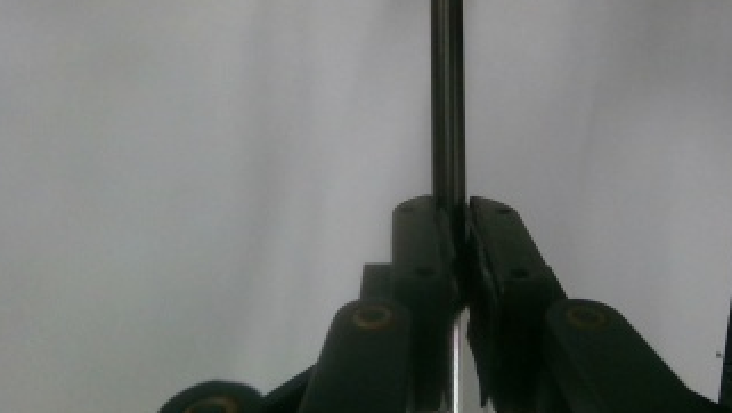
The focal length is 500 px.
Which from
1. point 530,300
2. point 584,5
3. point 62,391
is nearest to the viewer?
point 530,300

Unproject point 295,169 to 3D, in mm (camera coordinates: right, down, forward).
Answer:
(-24, -12, 173)

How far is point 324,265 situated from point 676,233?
5.31 inches

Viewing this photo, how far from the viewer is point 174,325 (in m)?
0.159

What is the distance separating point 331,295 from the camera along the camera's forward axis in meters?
0.165

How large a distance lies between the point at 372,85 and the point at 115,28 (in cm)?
9.0

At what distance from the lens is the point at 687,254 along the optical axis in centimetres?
18.1

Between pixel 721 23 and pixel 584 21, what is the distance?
6.6cm

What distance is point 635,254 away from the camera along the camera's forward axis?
0.587 ft

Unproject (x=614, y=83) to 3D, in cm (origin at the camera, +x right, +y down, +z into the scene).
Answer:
(10.1, -5.0, 19.3)

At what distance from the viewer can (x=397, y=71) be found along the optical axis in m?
0.184

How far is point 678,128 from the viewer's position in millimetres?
192

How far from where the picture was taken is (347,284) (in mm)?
167

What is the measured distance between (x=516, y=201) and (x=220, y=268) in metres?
0.105

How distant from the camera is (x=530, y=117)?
7.33 inches

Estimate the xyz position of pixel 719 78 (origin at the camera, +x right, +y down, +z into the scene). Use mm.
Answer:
(151, -54, 199)

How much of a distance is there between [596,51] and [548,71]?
24mm

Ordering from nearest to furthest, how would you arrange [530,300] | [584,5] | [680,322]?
[530,300] → [680,322] → [584,5]

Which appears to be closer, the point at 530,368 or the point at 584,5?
the point at 530,368

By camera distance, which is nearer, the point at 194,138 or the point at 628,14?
the point at 194,138

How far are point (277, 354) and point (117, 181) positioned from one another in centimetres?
7.6

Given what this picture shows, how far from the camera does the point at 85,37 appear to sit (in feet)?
0.574
